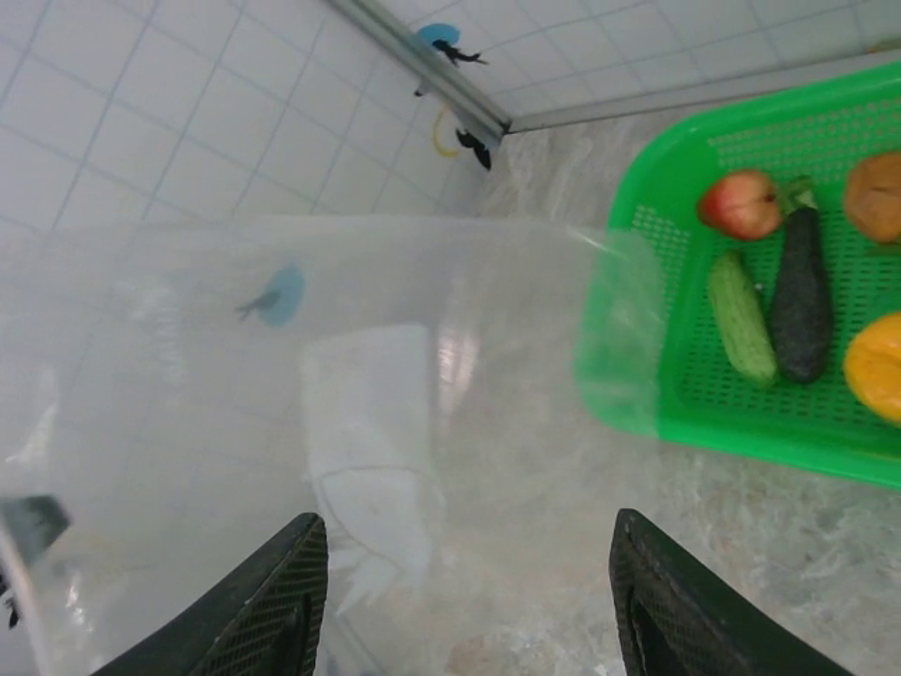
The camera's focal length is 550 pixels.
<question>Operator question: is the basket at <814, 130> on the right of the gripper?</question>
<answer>yes</answer>
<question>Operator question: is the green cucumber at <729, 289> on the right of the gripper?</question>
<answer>yes</answer>
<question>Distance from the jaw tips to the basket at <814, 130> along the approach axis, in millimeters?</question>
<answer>353 millimeters</answer>
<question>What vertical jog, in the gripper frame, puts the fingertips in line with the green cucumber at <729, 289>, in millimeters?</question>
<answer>down by 84 millimeters</answer>
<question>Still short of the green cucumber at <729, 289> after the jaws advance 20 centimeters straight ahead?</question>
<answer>yes</answer>
